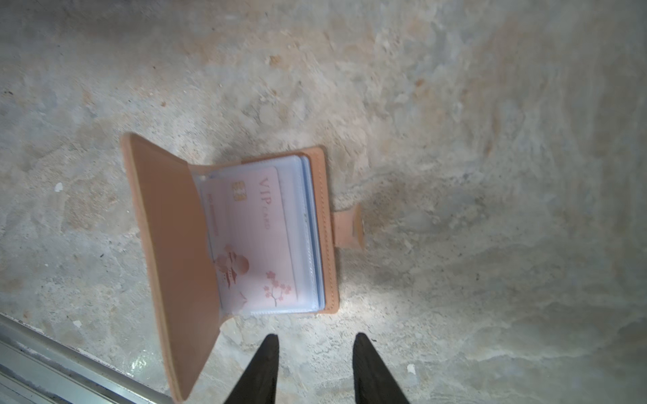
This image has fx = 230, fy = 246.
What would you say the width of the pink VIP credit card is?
5.4 cm.

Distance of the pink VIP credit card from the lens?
15.5 cm.

